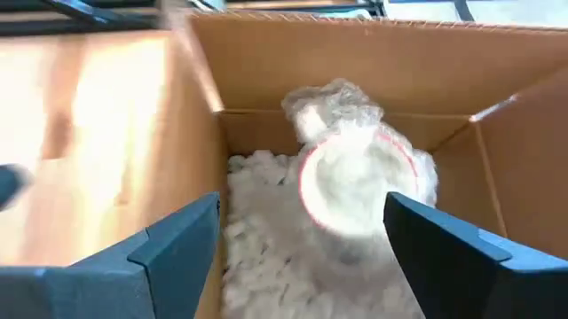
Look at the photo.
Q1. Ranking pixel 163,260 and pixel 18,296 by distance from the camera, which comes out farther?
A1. Pixel 163,260.

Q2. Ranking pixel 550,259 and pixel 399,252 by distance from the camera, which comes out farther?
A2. Pixel 399,252.

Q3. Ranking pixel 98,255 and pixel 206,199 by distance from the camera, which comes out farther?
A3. Pixel 206,199.

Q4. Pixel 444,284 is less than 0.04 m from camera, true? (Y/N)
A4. N.

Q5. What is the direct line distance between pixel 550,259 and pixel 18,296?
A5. About 0.093 m.

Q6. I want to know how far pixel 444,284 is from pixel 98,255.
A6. About 0.083 m.

